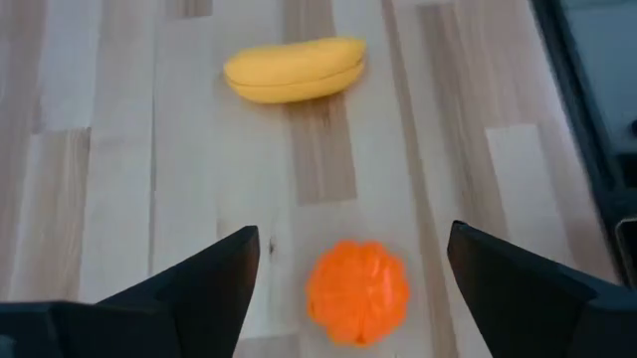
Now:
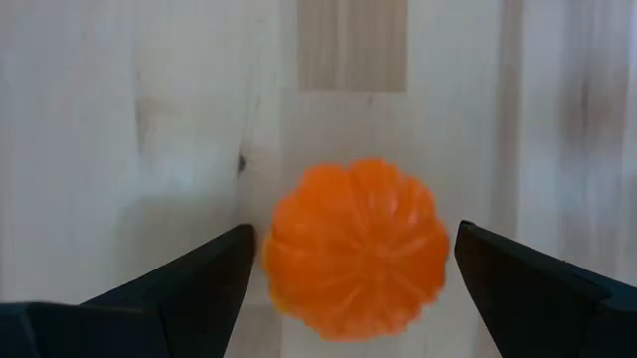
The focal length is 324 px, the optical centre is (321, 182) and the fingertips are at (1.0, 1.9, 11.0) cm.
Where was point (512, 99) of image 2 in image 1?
[422, 192]
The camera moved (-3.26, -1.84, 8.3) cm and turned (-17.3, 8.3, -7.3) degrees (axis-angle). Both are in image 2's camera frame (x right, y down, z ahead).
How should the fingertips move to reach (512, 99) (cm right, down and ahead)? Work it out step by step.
Same point in image 1: (422, 192)
Lens distortion: small
Corrected for the turn = (422, 192) rotated by (17.3, -8.3, 7.3) degrees = (379, 103)
Parallax in x = 379 − 512 = -133 px
Pixels from centre = 379 − 321 = 58 px
Depth = (focal length × move right − pixels from centre × move ahead) / parallax = (324 × (-3.26) − 58 × 8.3) / (-133) = (-1056.24 − 481.4) / (-133) = -1537.64 / (-133) = 11.6 cm
Right of the camera = (x − centre x) × depth / focal length = (512 − 321) × 11.6 / 324 = 6.8 cm
Down from the camera = (y − centre y) × depth / focal length = (99 − 182) × 11.6 / 324 = -3.0 cm
Offset = (right, down, depth) − fingertips = (6.8, -3.0, 11.6) − (1.0, 1.9, 11.0) = (5.8, -4.9, 0.6) cm
Would closing now pinch that exact spot? no
